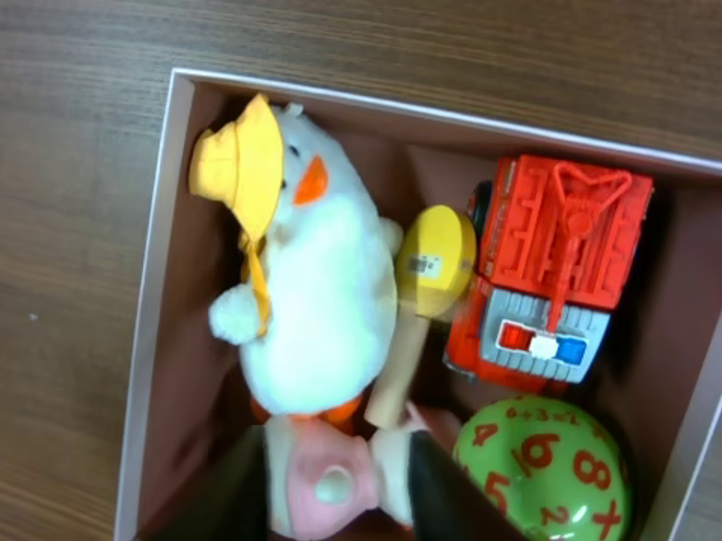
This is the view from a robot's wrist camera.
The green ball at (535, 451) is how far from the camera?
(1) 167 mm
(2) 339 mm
1
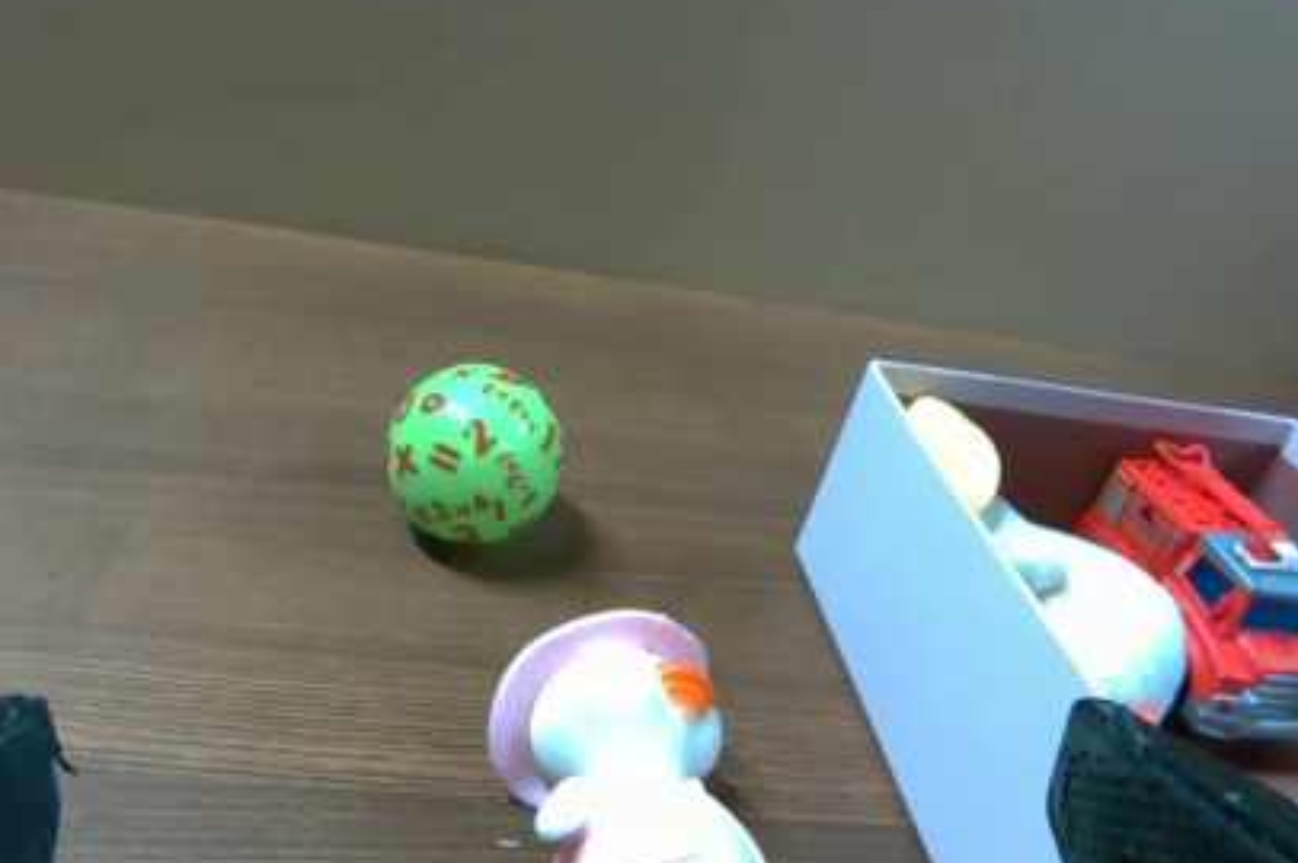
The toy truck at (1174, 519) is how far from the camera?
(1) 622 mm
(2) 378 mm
2
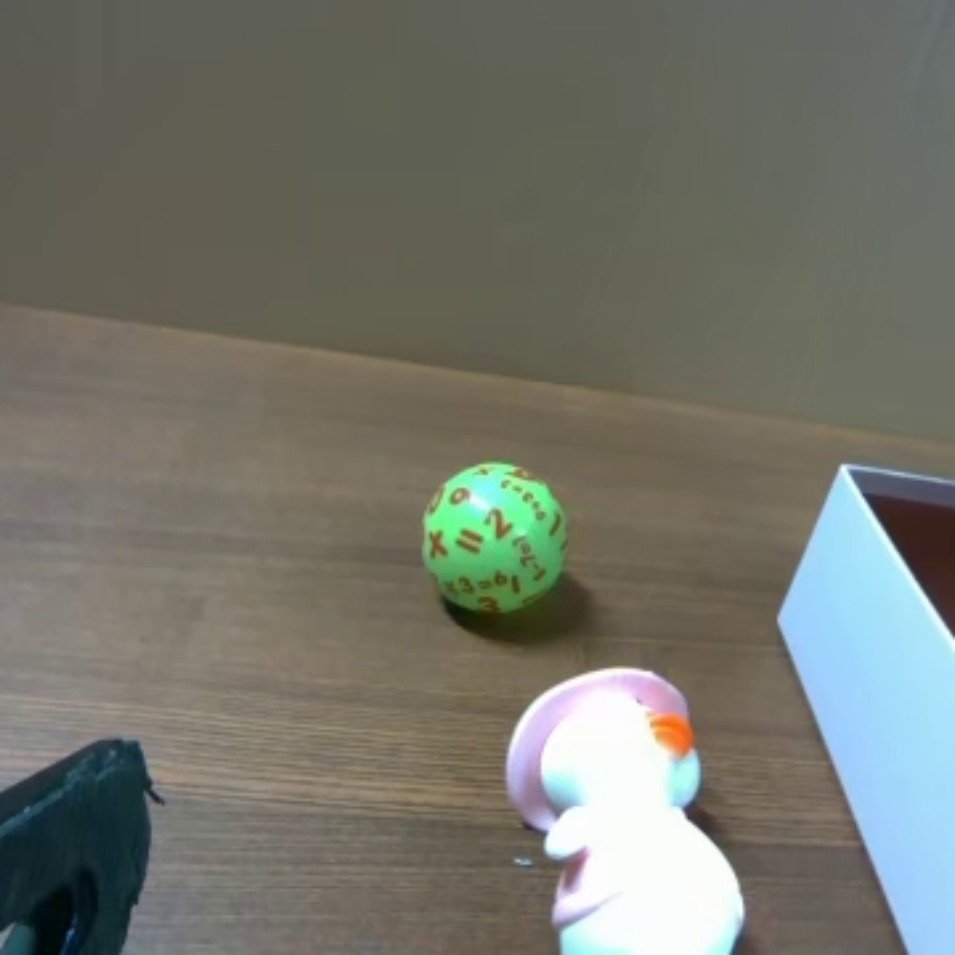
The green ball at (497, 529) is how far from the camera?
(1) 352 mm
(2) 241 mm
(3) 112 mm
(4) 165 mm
1
